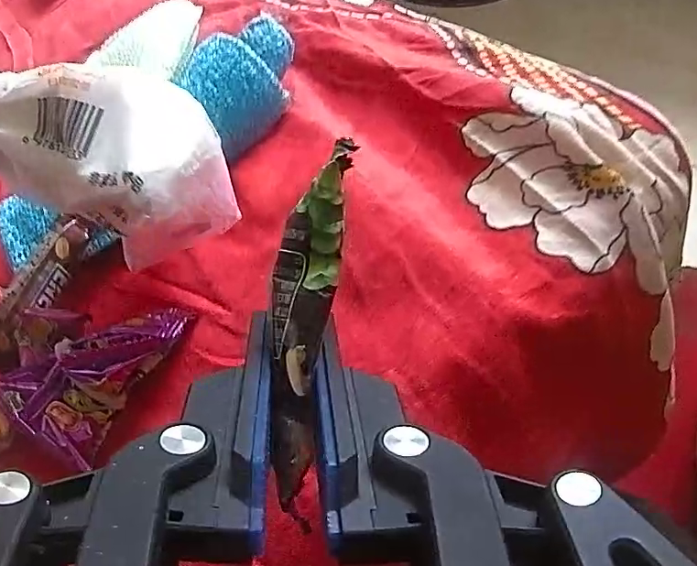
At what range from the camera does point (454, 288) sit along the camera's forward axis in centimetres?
18.8

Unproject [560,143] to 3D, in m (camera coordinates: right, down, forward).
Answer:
(0.083, -0.051, 0.202)

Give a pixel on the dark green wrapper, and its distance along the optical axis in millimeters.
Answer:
(310,257), 105 millimeters

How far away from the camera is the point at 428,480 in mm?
75

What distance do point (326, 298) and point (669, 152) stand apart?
18.4 centimetres

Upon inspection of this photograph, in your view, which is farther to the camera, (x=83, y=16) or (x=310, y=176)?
(x=83, y=16)

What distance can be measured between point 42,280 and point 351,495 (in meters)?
0.19

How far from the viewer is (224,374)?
0.10 metres

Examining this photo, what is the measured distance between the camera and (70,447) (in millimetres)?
172

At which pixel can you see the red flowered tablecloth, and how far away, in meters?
[479,231], 0.204 meters

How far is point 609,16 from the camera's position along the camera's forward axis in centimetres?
109.4

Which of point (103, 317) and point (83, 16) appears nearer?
point (103, 317)

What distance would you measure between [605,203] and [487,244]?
1.90 inches

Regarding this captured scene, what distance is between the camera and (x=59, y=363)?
180mm

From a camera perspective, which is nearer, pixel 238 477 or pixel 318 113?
pixel 238 477

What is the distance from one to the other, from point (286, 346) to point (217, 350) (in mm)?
101

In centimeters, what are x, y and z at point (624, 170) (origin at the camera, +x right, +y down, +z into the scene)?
(10.9, -4.0, 19.8)

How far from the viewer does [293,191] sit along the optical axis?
0.23 m

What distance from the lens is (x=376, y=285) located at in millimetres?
195
